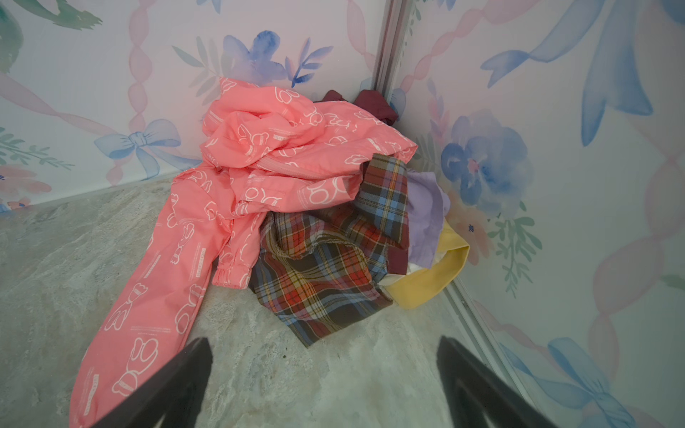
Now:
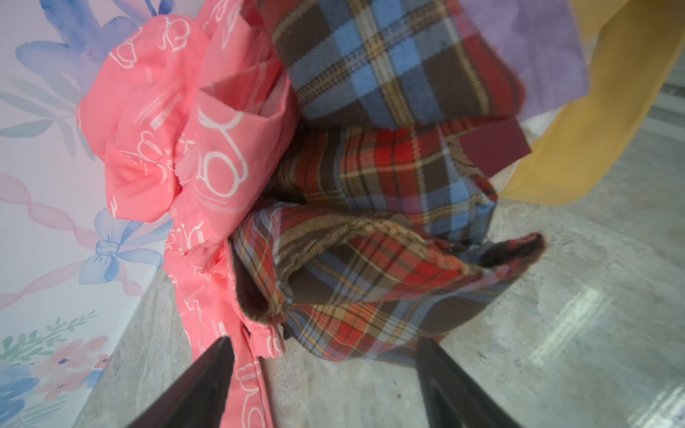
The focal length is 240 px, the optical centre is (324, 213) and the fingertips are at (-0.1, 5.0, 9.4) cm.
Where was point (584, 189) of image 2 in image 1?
[414, 305]
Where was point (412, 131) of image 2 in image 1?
[380, 233]
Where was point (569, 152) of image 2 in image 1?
[417, 287]
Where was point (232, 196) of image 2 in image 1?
[312, 204]
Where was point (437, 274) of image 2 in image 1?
[361, 278]
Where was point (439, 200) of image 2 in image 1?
[375, 257]
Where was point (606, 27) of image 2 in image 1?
[448, 252]
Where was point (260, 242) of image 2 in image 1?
[299, 226]
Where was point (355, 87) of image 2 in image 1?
[376, 211]
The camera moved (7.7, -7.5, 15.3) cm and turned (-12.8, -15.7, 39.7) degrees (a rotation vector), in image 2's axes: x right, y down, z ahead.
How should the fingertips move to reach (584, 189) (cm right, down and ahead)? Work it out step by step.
Same point in image 1: (414, 305)
Lens distortion: small, but non-square pixels can throw off triangulation
Depth ≈ 15.4 cm
Right of the camera = (x - centre x) · depth / focal length = (584 - 324) · 15.4 / 240 = 16.7 cm
Down from the camera = (y - centre y) · depth / focal length = (189 - 213) · 15.4 / 240 = -1.5 cm
From the fingertips = (right, down, depth) - fingertips = (16.7, -1.5, 15.4) - (-0.1, 5.0, 9.4) = (16.8, -6.5, 6.0) cm
Between the fingers? no
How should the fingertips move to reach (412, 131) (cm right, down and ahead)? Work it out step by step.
Same point in image 1: (380, 233)
Lens distortion: small, but non-square pixels can throw off triangulation
Depth ≈ 8.5 cm
Right of the camera = (x - centre x) · depth / focal length = (412 - 324) · 8.5 / 240 = 3.1 cm
Down from the camera = (y - centre y) · depth / focal length = (131 - 213) · 8.5 / 240 = -2.9 cm
From the fingertips = (right, down, depth) - fingertips = (3.1, -2.9, 8.5) - (-0.1, 5.0, 9.4) = (3.2, -7.9, -0.9) cm
Between the fingers? no
